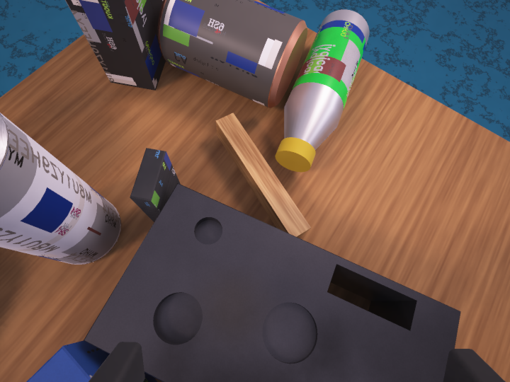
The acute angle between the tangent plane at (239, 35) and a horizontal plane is 32 deg.
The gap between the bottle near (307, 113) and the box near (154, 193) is 7.9 cm.
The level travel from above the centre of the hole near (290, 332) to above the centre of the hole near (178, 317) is 6.1 cm.
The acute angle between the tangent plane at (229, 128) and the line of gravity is 90 deg.
